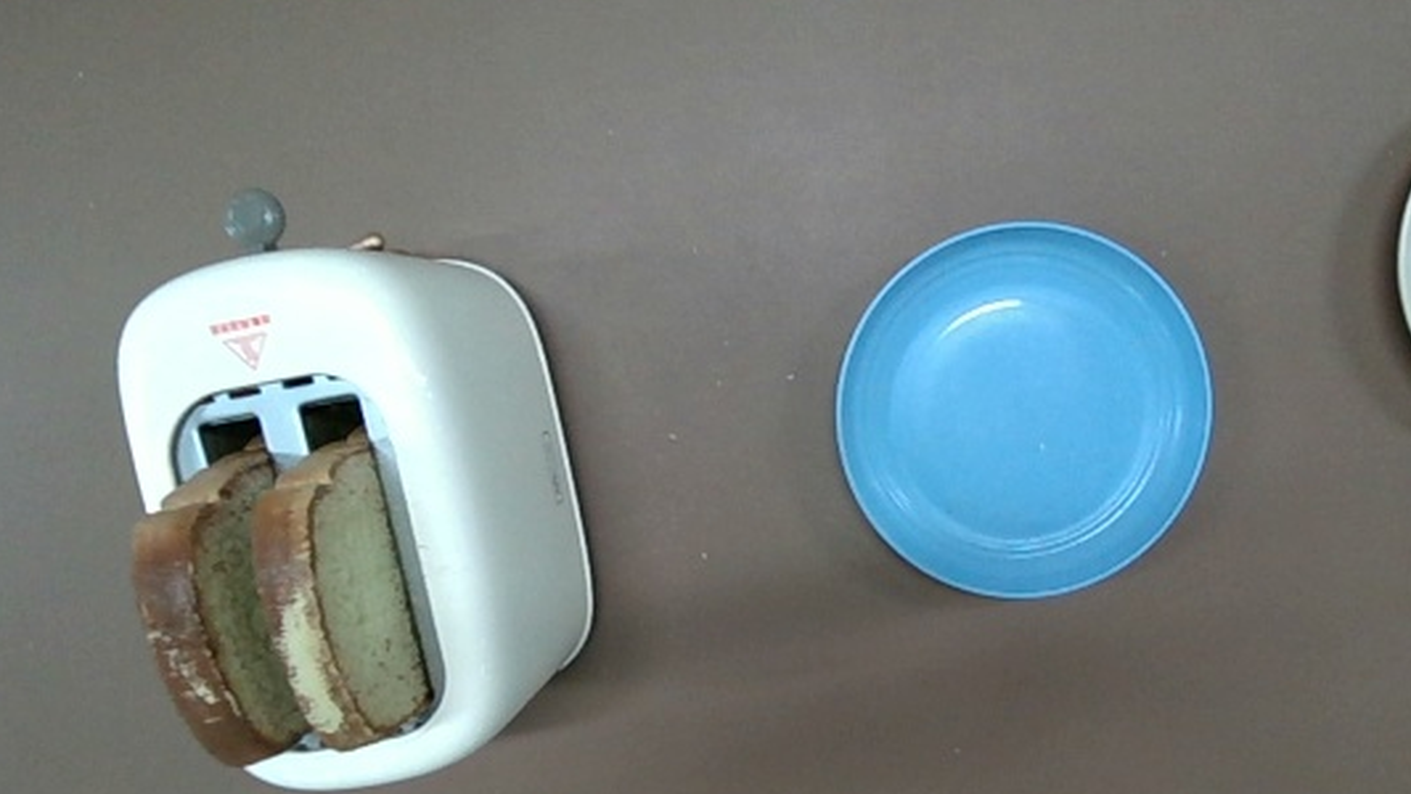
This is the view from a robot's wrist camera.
Would the NumPy slice img[:, img.shape[1] // 2:] include the blue plate at pixel (1025,377)?
=> Yes.
Moving the blue plate at pixel (1025,377) away from the photo's centre by pulling: which side is the puller on, right or left?
=> Right.
